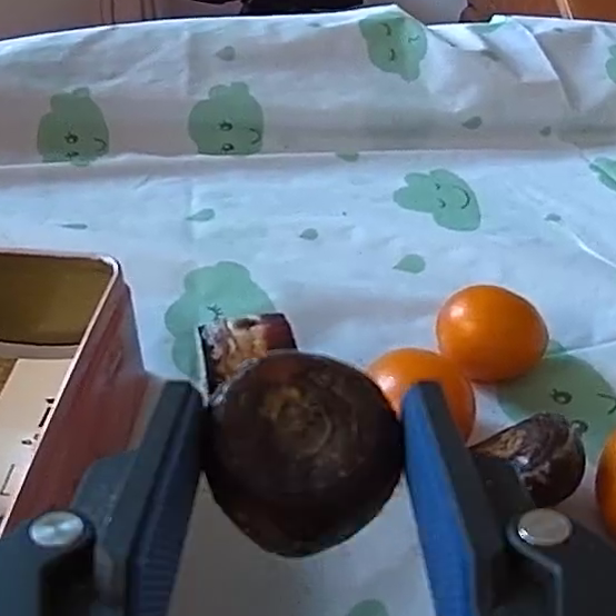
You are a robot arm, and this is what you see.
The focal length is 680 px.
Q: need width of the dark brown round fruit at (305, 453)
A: ~3.4 cm.
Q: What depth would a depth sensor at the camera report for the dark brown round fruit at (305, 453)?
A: ~11.0 cm.
